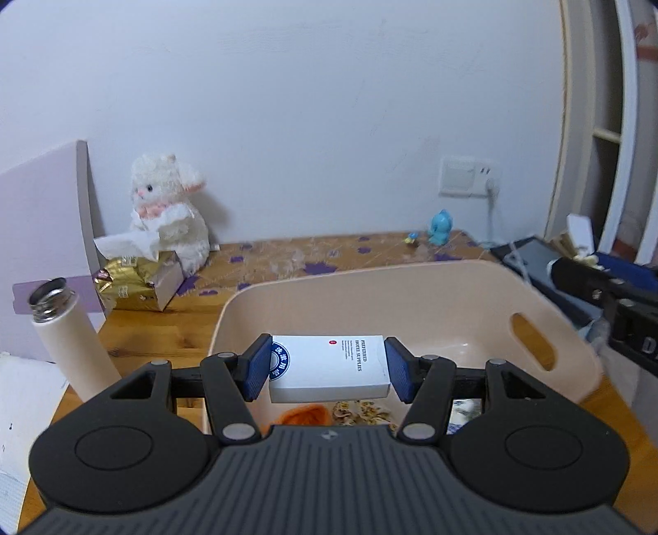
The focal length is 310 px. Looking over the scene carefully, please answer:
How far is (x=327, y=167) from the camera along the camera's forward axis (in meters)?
0.591

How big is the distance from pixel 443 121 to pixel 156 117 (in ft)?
1.936

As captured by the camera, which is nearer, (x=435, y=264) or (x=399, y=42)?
(x=435, y=264)

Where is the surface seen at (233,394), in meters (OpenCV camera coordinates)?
(-0.026, 0.034, 0.076)

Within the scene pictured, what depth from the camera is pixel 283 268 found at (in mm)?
541

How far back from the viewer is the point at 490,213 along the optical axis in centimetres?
69.1

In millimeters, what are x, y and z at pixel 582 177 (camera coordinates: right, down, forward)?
(735, -264, 636)

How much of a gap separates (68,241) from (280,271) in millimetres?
484

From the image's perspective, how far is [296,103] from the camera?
1.706 ft

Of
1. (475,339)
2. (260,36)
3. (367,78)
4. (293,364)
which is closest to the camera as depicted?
(293,364)

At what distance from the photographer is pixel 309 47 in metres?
0.464

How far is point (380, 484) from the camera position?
4.4 cm

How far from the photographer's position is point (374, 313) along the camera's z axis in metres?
0.319

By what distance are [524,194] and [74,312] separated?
0.919 metres

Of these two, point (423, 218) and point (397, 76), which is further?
point (423, 218)

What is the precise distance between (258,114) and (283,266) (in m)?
0.293

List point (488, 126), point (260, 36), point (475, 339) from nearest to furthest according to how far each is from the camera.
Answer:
point (475, 339) < point (260, 36) < point (488, 126)

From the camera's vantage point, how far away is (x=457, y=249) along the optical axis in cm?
59.8

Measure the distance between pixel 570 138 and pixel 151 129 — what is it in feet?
3.323

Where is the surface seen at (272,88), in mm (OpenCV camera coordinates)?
(-106, -337, 497)

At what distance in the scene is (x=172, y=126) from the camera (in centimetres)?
49.9

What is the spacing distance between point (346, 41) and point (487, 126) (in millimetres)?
362

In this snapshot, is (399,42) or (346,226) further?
(346,226)
